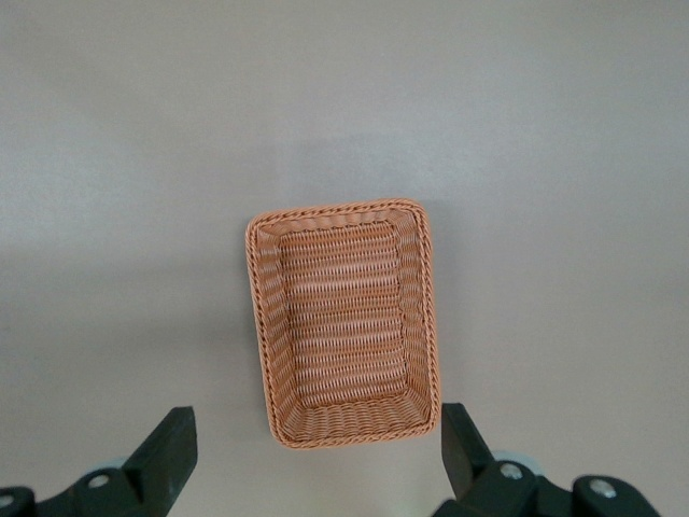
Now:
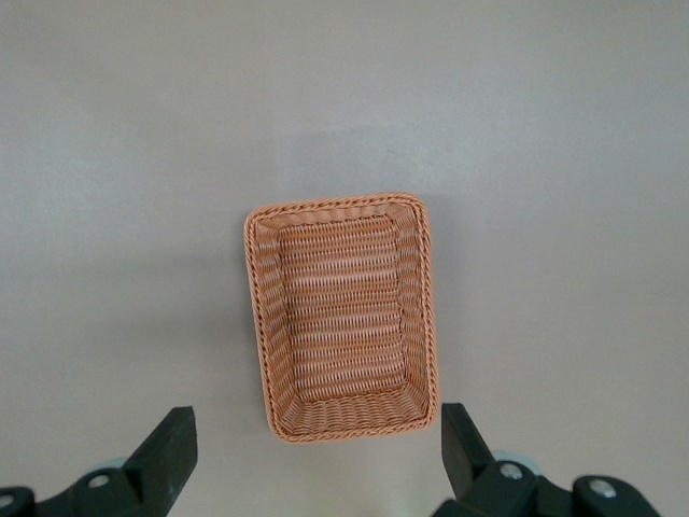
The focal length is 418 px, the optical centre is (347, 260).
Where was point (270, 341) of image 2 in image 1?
[272, 348]
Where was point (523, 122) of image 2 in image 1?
[522, 128]
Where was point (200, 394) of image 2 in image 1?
[202, 399]
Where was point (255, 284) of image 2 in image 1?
[257, 291]
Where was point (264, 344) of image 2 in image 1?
[266, 350]
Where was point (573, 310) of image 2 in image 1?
[574, 315]
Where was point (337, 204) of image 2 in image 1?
[338, 210]
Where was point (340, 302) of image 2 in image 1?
[342, 307]
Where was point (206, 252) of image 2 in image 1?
[207, 259]
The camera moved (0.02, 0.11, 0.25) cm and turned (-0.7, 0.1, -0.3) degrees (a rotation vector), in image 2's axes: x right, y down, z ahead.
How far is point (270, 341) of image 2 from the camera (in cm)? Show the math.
Same point in image 1: (272, 348)
Lens distortion: small
Corrected for the turn = (272, 348) rotated by (0.7, -0.1, 0.3) degrees = (271, 342)
Disparity in x = 271 - 270 = 1 px, too small to triangulate
Depth by eye ~ 59.2 cm
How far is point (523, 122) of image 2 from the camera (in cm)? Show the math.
Same point in image 1: (522, 128)
Lens distortion: small
Corrected for the turn = (522, 128) rotated by (0.7, -0.1, 0.3) degrees = (523, 123)
Disparity in y = 123 - 122 = 1 px, too small to triangulate
Depth by eye ~ 59.2 cm
